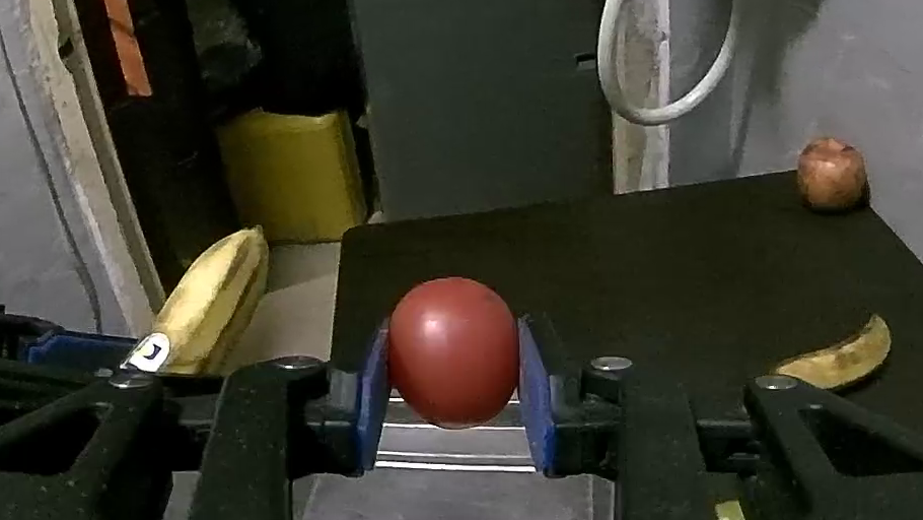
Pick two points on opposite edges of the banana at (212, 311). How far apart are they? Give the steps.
True size ≈ 2.8 cm
Endpoints: (176, 287), (241, 331)
Apparent size = √((241 - 176)² + (331 - 287)²) = 78 px
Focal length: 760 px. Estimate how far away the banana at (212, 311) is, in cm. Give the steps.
Distance = focal length × true size / apparent size = 760 × 2.8 / 78 = 27.3 cm
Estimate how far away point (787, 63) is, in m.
0.770
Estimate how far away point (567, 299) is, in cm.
57.1
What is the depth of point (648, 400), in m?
0.088
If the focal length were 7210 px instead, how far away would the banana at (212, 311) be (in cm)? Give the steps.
Distance = focal length × true size / apparent size = 7210 × 2.8 / 78 = 258.8 cm
